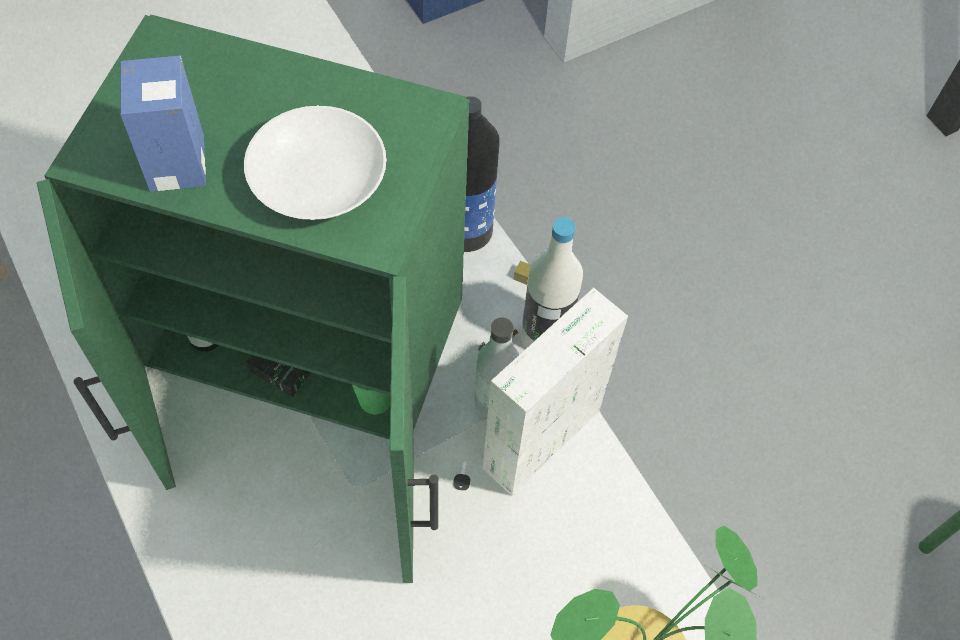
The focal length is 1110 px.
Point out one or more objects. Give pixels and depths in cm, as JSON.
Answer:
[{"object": "bottle", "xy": [551, 283], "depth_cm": 153.4}, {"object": "box", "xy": [551, 390], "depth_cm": 136.7}]

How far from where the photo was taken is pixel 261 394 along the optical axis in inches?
64.91

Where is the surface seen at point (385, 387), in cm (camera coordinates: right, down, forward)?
(-12.7, 9.1, 148.9)

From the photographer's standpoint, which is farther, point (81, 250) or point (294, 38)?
point (294, 38)

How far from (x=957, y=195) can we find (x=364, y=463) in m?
1.797

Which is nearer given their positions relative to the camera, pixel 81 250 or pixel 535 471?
pixel 81 250

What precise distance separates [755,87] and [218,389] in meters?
1.765

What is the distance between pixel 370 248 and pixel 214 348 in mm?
547

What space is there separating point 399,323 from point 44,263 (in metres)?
0.842

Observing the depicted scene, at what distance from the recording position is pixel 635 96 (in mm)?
2824

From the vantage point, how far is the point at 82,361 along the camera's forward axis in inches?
66.10

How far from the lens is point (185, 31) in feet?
4.516

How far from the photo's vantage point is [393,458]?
1.132 m

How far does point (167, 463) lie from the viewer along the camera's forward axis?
1565 millimetres

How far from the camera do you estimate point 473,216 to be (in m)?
1.709

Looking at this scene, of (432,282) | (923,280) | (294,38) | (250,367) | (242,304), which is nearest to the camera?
(432,282)

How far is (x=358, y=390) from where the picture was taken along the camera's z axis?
1.561 m

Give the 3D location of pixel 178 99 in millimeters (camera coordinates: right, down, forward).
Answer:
(-313, -229, 1149)
